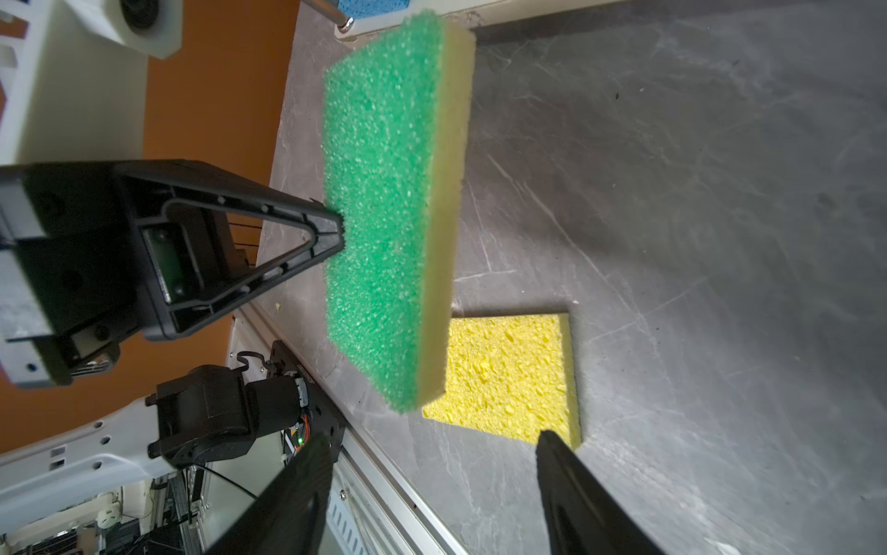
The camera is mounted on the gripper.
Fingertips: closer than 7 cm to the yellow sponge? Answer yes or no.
No
